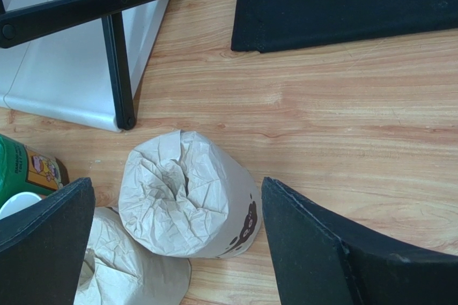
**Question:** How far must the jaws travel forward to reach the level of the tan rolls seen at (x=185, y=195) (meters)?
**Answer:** 0.064 meters.

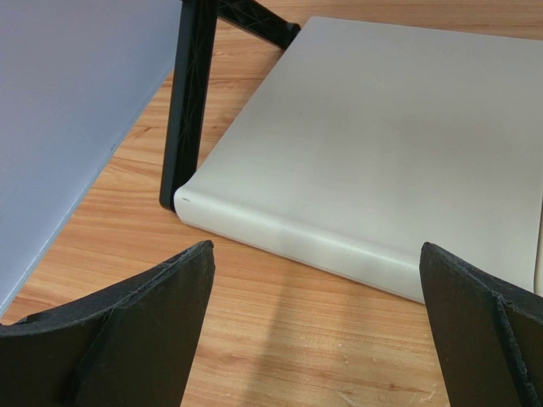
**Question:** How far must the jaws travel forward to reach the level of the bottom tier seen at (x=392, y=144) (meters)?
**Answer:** 0.124 meters.

